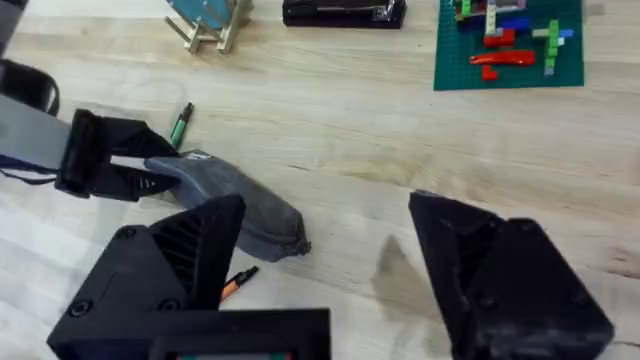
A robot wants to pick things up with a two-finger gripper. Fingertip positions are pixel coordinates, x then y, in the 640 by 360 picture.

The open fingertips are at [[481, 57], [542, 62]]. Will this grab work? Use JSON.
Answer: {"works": false, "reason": "finger_hits_object"}

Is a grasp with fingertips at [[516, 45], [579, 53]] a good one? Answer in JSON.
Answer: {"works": true}

